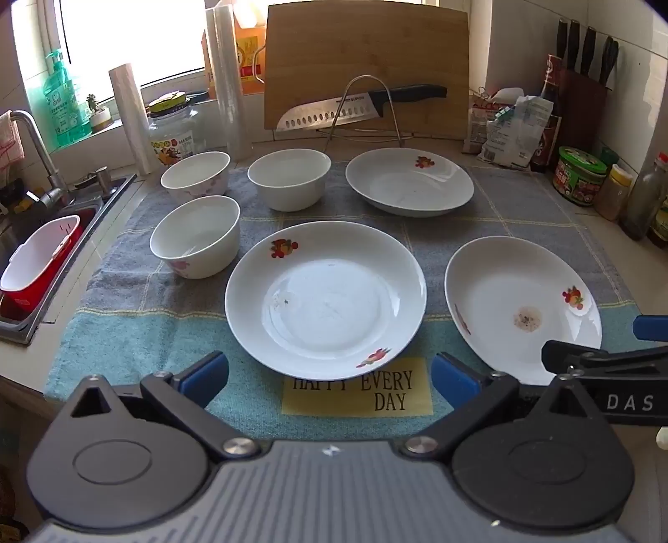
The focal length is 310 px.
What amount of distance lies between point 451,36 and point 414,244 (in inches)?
15.32

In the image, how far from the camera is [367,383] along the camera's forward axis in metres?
0.243

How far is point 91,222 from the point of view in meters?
0.442

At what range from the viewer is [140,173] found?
54.4cm

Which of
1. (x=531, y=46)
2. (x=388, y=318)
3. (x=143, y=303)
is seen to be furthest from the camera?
(x=531, y=46)

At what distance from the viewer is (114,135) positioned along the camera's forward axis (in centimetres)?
53.9

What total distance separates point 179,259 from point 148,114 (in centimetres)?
45.8

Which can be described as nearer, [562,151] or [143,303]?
[143,303]

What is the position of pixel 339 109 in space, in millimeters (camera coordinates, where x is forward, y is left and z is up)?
(458, -13, 276)

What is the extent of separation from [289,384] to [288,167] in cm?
30.6

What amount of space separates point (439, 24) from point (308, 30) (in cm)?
22.6

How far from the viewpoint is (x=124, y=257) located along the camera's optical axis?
1.190 feet

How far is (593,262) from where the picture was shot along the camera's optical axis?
322 mm

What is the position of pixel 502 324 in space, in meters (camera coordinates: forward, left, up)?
(0.267, -0.165, -0.044)

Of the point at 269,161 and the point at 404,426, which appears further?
the point at 269,161

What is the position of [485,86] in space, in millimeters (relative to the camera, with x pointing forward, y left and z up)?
(486, -311, 389)

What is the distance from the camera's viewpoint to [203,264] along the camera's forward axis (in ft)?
0.977

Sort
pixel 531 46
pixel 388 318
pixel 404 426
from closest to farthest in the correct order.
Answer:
pixel 404 426
pixel 388 318
pixel 531 46

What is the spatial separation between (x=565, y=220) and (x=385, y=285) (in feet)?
1.128

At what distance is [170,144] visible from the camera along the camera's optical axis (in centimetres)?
47.0

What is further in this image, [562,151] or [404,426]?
[562,151]

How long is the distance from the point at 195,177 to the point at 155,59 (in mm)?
472

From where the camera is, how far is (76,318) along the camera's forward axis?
0.953ft
